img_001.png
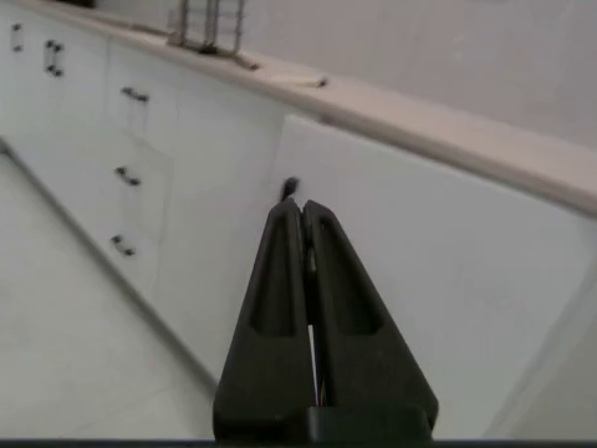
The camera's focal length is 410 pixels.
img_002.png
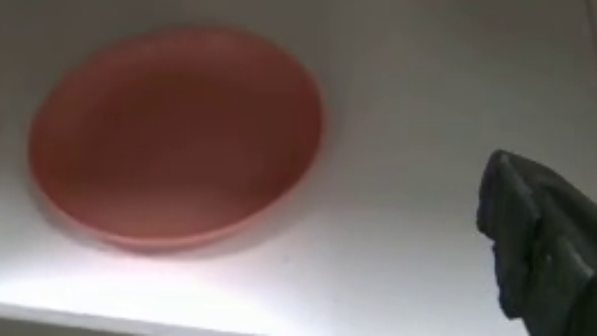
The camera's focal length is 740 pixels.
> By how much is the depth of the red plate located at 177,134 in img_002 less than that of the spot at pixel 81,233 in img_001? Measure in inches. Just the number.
45.0
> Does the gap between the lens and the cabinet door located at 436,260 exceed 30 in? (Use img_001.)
No
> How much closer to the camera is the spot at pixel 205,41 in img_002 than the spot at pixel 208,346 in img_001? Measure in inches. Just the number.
22.9
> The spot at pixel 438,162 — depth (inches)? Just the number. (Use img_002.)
15.4
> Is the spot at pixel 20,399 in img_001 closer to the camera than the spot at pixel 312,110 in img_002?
No
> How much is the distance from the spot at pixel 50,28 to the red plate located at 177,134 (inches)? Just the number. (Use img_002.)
5.5
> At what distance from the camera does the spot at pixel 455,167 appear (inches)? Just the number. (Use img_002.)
15.4
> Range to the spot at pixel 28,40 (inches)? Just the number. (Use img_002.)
18.1
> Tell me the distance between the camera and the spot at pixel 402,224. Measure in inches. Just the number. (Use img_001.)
22.7
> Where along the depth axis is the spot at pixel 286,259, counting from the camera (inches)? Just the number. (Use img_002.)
14.2
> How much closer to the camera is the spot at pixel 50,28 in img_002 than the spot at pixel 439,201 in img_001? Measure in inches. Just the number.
2.8
